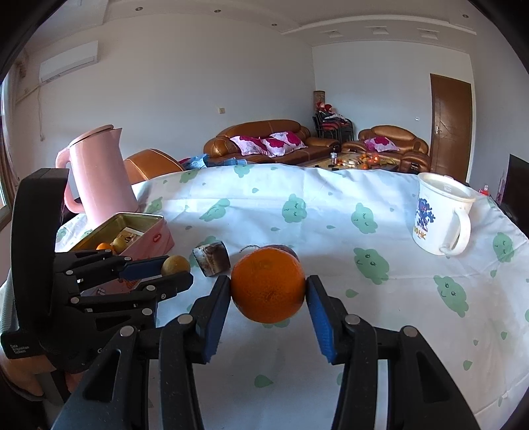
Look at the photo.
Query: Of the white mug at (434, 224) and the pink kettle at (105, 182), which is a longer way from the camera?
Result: pink kettle
